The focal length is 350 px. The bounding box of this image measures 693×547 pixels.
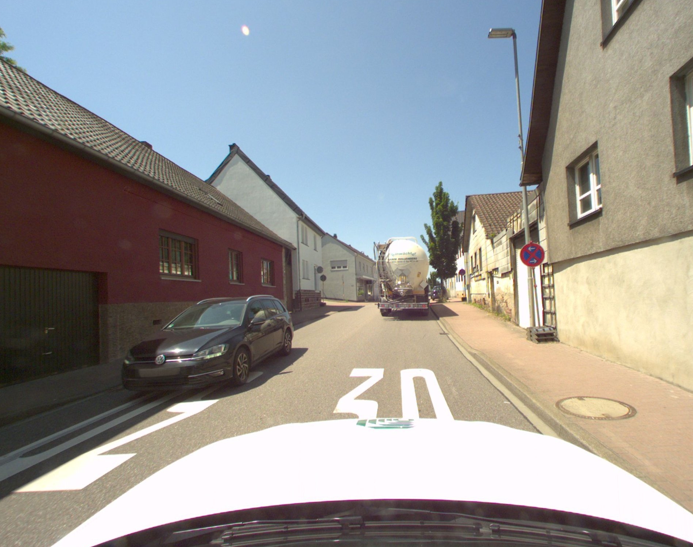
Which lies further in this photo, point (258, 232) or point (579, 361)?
point (258, 232)

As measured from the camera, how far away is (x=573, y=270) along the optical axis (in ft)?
22.2

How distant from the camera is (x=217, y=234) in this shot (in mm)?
14820

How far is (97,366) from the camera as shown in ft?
28.6

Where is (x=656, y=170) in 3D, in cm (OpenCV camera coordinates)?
(393, -129, 415)

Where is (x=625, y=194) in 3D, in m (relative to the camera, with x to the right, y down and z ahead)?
(4.10, -1.14, 4.83)

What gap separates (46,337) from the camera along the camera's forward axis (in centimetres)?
779

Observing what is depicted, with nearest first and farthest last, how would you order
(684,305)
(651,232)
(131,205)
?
(684,305) < (651,232) < (131,205)

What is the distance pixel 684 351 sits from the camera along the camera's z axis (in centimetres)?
385

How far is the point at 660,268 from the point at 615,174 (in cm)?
167

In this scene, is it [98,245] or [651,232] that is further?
[98,245]

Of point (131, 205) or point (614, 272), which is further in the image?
point (131, 205)

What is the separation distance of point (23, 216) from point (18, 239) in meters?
0.46

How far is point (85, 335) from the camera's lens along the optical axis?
8.63 m

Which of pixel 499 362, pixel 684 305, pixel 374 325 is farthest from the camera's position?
pixel 374 325

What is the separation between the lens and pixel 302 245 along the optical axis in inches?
1113

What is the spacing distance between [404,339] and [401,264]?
637 cm

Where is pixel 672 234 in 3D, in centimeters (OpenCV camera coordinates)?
(398, -47, 395)

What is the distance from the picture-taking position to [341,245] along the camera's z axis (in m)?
49.1

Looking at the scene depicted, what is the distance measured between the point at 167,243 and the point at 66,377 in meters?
5.16

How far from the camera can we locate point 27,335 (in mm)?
7416

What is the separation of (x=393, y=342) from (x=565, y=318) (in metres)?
4.36

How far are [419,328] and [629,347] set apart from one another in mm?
7915
